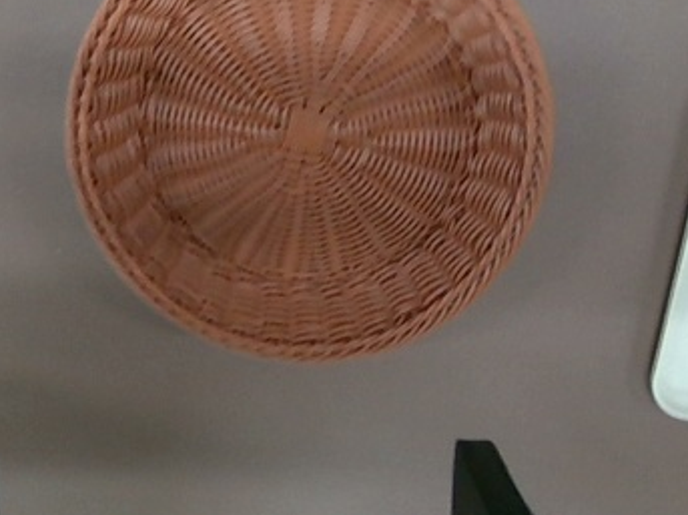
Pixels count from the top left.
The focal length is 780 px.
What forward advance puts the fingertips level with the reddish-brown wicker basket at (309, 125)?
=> 36.0 cm
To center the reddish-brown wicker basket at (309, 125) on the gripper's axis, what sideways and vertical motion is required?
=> right 2.8 cm and up 4.4 cm
